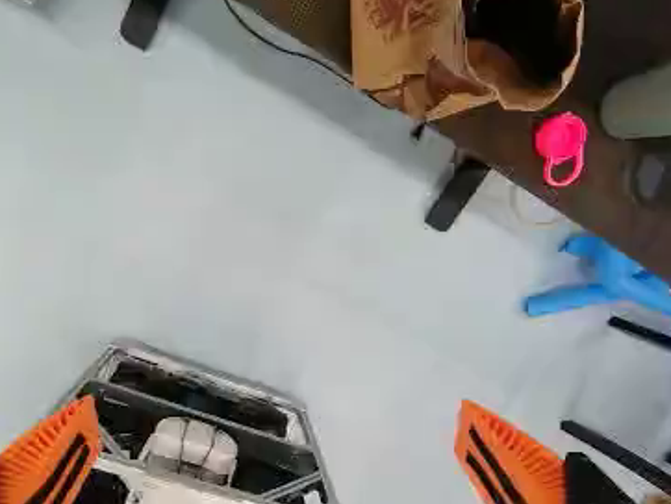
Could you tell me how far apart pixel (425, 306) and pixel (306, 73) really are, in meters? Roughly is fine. Roughly 0.71 meters.
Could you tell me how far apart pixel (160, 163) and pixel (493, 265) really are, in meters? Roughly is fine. Roughly 0.97 meters.
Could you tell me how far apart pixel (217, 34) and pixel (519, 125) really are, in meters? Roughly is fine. Roughly 0.82 meters.
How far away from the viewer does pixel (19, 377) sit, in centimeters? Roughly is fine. Roughly 108 centimeters.
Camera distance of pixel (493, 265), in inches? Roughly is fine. Roughly 54 inches.
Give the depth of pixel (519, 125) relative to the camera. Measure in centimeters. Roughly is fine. Roughly 62 centimeters.
